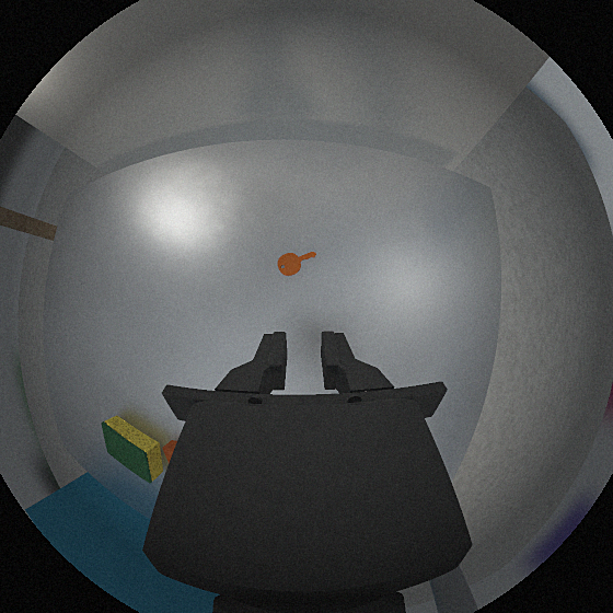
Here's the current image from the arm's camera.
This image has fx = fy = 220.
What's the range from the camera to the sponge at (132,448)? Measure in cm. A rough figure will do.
19
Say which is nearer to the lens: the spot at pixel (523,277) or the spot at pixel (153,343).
spot at pixel (153,343)
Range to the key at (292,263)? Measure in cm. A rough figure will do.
22
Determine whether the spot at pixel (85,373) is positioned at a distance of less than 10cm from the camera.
nope
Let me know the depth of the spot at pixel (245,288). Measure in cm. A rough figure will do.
22
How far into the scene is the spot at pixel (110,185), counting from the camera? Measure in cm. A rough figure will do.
25
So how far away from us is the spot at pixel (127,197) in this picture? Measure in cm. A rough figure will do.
24
